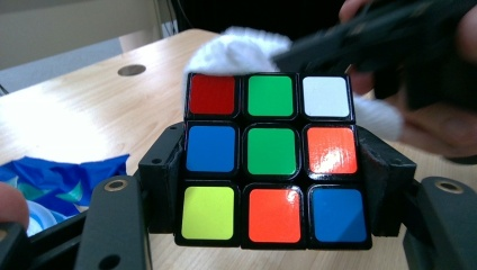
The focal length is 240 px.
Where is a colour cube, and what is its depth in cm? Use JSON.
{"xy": [270, 196], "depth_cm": 8.2}
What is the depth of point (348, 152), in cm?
8.6
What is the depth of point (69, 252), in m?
0.061
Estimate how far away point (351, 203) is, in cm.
8.0
